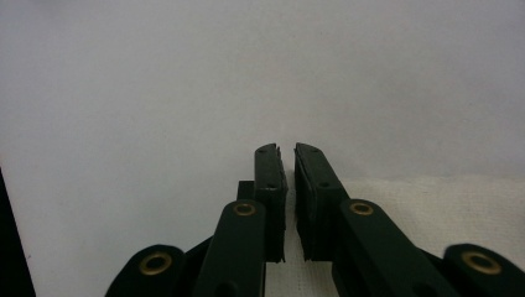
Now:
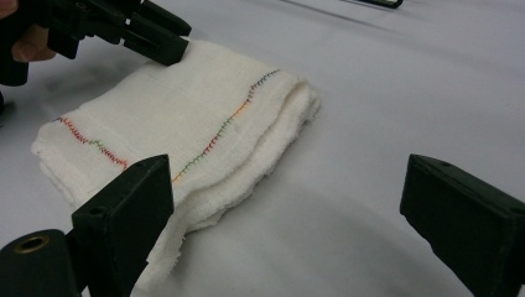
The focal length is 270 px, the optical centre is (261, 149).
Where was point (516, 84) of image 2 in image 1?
out of view
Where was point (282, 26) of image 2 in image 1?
out of view
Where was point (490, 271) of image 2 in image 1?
on the gripper
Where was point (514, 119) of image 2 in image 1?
out of view
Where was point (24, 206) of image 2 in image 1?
[98, 159]
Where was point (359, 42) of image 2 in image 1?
out of view
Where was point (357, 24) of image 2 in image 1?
out of view
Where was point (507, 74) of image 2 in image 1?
out of view
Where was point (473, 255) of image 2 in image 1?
on the gripper
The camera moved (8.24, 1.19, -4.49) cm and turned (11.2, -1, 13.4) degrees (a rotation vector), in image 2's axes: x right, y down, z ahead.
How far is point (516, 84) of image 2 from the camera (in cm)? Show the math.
Match in image 1: out of view, so can't triangulate
Depth by eye ≈ 14.9 cm
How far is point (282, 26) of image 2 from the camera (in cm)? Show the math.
Match in image 1: out of view, so can't triangulate
Depth by eye ≈ 22.4 cm
